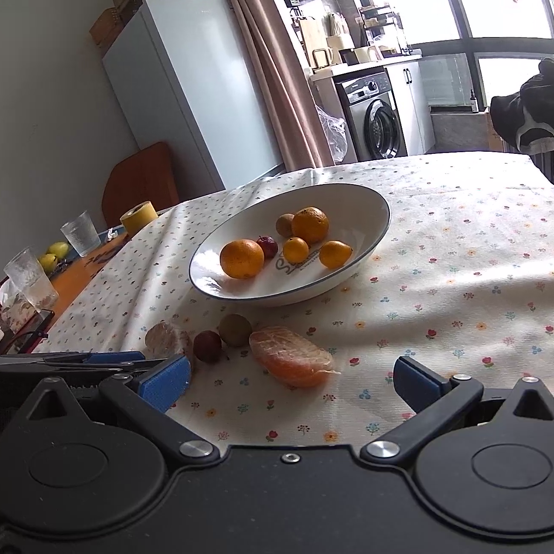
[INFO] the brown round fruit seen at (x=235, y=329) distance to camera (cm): 25.0
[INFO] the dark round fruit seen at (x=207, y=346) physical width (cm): 2.4
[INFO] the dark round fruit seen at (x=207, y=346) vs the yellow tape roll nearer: dark round fruit
